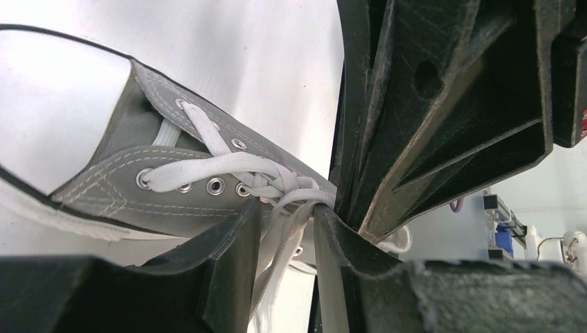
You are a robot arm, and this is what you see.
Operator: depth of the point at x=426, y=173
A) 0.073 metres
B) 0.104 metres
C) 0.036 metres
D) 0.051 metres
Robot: B)
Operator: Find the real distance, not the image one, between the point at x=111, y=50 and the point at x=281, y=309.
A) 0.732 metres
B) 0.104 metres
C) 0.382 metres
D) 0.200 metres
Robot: D)
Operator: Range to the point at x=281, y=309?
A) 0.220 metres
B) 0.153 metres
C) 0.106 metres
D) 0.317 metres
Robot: A)
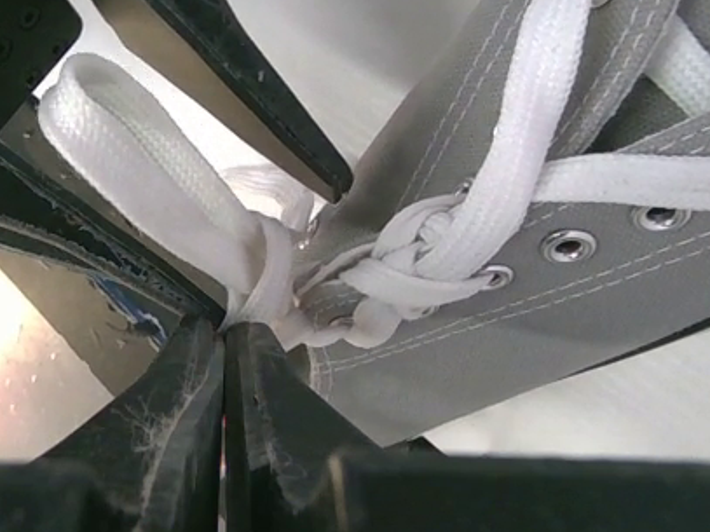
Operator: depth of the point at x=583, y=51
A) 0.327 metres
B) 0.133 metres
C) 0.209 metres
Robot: B)
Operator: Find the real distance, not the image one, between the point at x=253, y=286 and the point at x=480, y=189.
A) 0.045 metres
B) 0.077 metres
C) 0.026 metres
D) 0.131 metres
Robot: A)
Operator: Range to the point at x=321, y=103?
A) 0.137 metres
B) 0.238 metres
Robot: B)
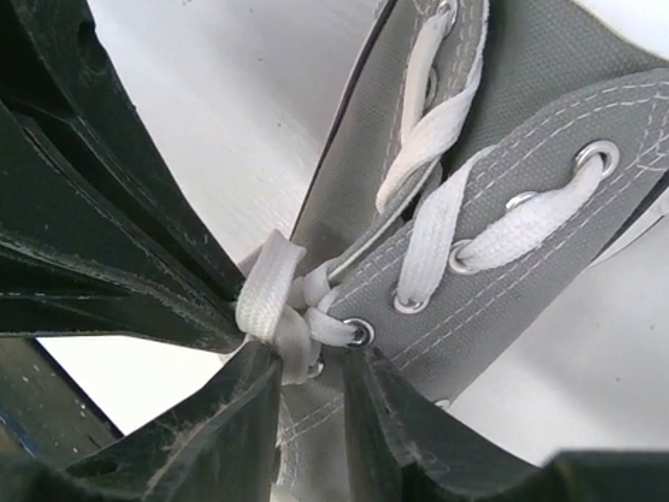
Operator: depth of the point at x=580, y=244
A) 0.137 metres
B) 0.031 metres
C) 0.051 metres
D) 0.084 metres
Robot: A)
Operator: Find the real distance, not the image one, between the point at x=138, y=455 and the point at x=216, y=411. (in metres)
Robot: 0.020 metres.
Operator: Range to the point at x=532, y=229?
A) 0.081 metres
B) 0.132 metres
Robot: B)
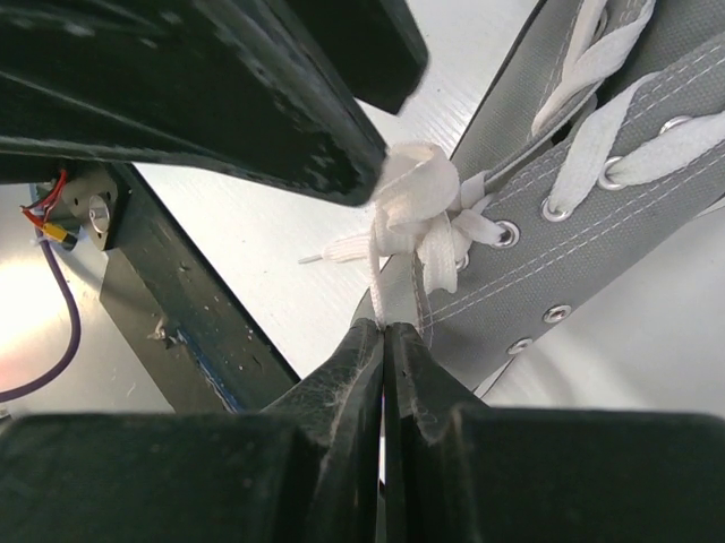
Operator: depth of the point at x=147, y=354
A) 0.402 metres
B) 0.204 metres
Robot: A)
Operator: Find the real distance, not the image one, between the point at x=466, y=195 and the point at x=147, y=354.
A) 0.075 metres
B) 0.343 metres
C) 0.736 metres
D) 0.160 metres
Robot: B)
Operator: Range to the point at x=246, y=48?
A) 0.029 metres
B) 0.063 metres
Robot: B)
